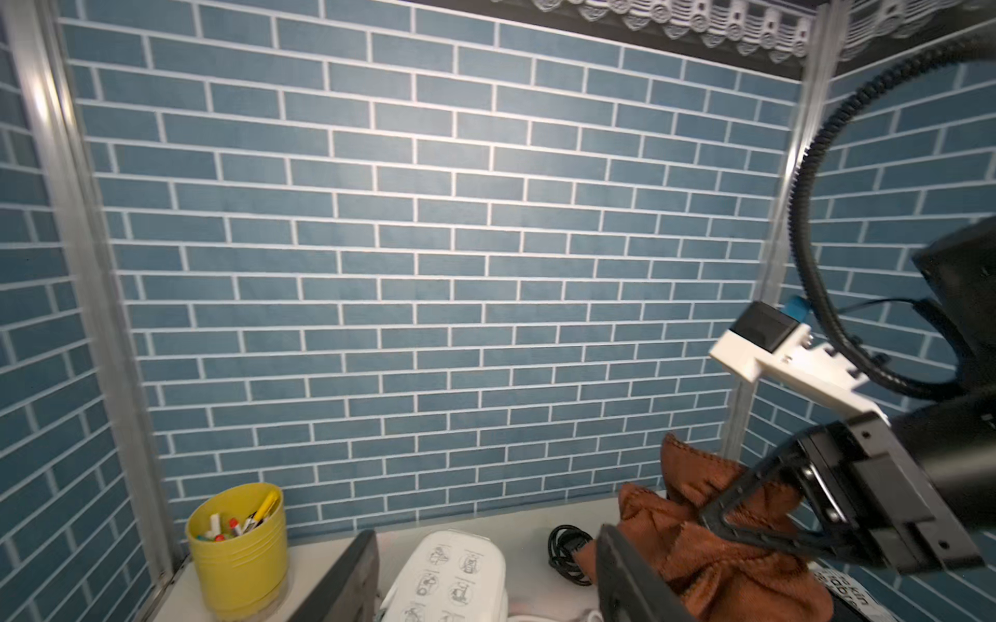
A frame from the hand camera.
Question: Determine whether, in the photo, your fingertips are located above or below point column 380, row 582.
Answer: above

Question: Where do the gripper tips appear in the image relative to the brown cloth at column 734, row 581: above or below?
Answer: above

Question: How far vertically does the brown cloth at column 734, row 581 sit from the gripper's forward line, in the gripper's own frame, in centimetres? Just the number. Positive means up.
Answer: -12

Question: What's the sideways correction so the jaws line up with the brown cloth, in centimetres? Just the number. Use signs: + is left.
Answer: -14

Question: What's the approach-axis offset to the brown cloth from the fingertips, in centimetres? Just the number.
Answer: 6

